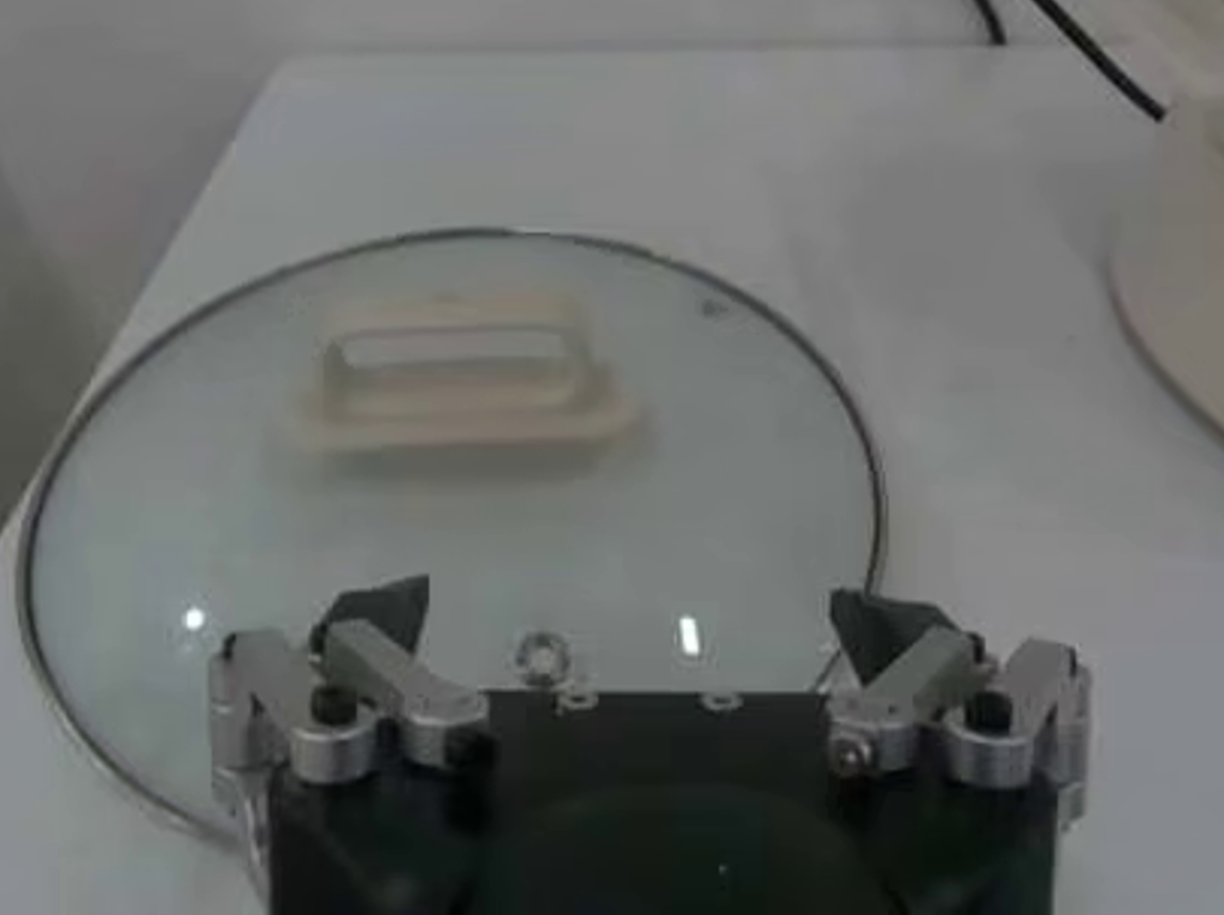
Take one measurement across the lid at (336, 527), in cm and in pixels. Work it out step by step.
Actual size ≈ 27.9 cm
Opposite edges: (23, 605), (847, 401)
Size in pixels = √((847 - 23)² + (605 - 401)²) = 849 px
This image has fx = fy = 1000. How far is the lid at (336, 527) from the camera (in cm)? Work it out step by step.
Distance from the camera = focal length · actual size / size in pixels = 1000 · 27.9 / 849 = 32.9 cm
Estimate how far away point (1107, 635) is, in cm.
29.3
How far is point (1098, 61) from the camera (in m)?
0.495
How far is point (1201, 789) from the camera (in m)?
0.257
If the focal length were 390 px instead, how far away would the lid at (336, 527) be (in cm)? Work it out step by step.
Distance from the camera = focal length · actual size / size in pixels = 390 · 27.9 / 849 = 12.8 cm
